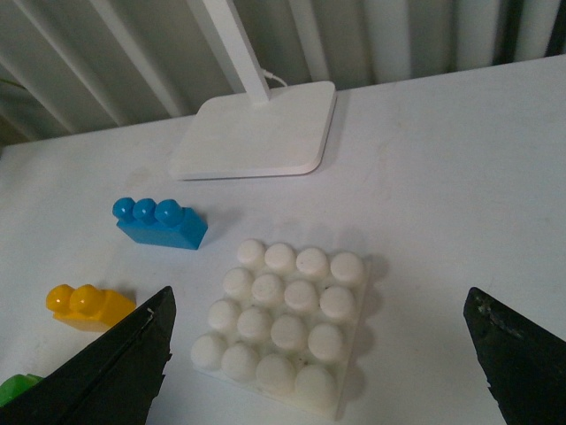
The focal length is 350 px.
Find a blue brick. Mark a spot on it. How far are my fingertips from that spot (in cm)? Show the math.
Where the fingertips would meet: at (311, 296), depth ≈ 10.0 cm
Blue brick: at (165, 223), depth ≈ 35.2 cm
Forward = object depth - fingertip depth = 35.2 - 10.0 = 25.2 cm
Right of the fingertips ≈ -12.5 cm
Down from the fingertips ≈ -1.6 cm
Distance = √(forward² + right² + down²) = √(25.2² + (-12.5)² + (-1.6)²) = 28.2 cm
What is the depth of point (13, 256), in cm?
49.8
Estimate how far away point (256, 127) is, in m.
0.45
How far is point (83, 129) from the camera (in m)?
0.71
